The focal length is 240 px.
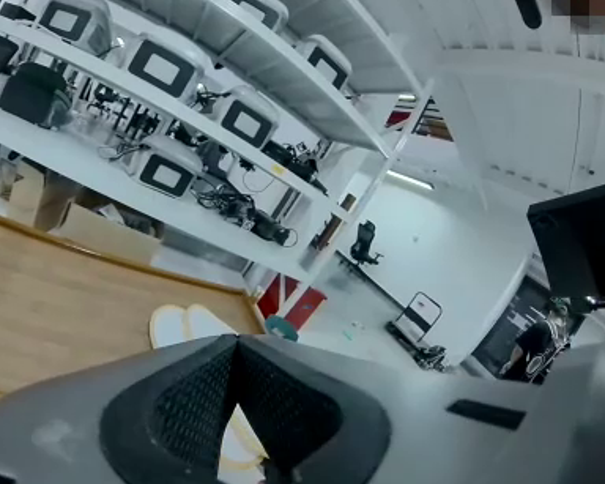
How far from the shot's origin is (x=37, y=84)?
47.0 cm

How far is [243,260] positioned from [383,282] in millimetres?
3751

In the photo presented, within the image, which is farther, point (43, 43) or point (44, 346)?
point (43, 43)

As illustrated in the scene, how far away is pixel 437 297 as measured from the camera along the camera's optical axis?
13.822 ft

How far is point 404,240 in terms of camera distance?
4.951m

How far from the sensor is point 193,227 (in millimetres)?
935

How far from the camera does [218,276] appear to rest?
5.283ft

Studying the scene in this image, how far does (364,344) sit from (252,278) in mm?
1833

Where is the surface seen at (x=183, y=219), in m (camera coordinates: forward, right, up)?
(0.917, -0.496, 0.090)

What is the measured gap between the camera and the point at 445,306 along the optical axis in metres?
4.075

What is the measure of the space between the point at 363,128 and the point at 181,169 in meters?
0.902

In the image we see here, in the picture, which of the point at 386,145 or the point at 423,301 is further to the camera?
the point at 423,301

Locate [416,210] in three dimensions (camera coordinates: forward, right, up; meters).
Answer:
(4.955, 2.370, 0.611)

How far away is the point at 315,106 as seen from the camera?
4.126ft

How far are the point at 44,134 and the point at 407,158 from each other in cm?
547.0

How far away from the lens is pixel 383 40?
95.9 cm

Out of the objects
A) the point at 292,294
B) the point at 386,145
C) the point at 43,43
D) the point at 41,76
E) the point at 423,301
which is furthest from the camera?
the point at 423,301
